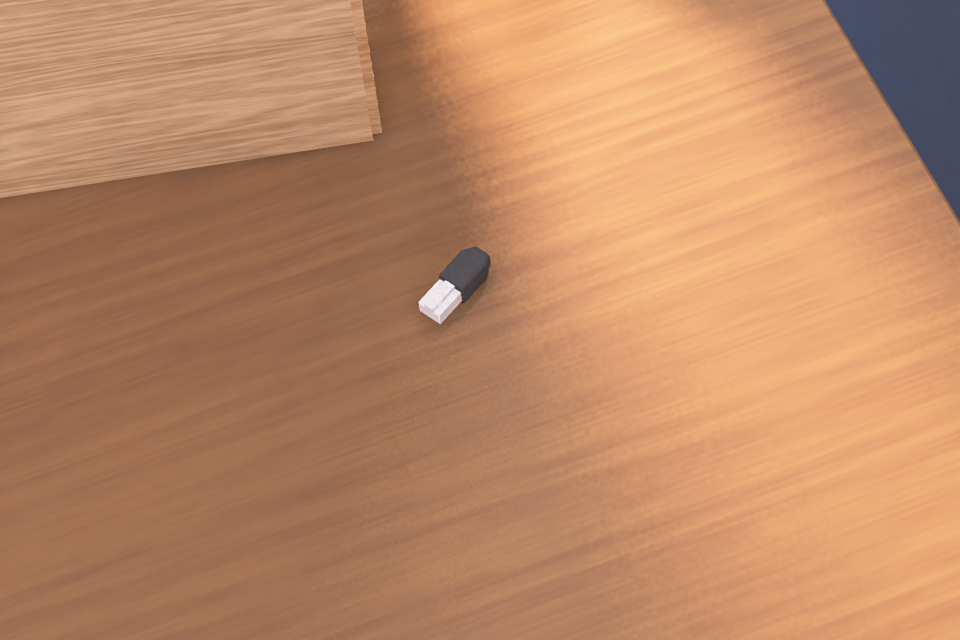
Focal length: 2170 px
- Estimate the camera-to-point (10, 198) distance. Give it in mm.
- 985 millimeters.
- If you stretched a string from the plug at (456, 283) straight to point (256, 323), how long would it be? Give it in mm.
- 89 millimeters.
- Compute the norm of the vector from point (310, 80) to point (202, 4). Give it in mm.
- 71 millimeters.
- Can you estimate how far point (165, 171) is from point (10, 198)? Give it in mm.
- 71 millimeters.
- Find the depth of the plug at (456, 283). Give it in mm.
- 930 millimeters.
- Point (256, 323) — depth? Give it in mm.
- 942 millimeters.
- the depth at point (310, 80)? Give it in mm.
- 944 millimeters.
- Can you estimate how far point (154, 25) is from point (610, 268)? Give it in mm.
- 221 millimeters.
